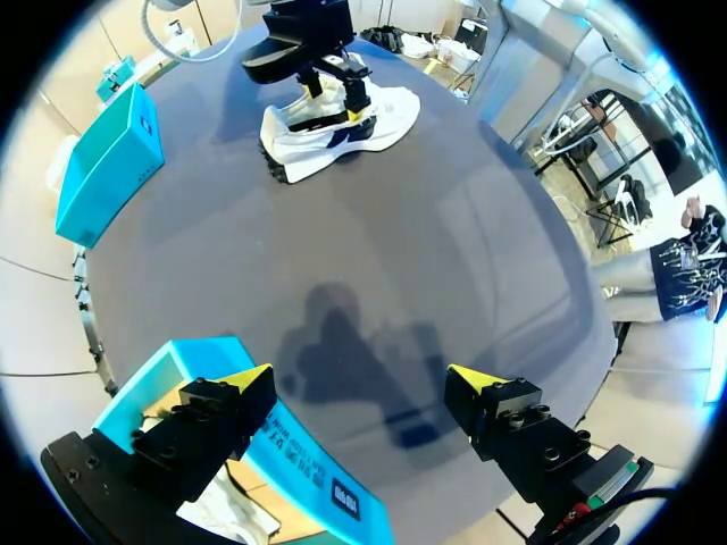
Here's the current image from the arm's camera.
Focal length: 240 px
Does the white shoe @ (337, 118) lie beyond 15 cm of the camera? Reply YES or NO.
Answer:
YES.
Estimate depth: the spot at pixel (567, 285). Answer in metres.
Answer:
0.352 m.
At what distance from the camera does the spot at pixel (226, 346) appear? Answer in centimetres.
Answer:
25.6 cm.
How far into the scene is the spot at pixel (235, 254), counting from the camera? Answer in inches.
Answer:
12.5 in.
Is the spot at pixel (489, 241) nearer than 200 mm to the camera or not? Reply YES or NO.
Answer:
NO.
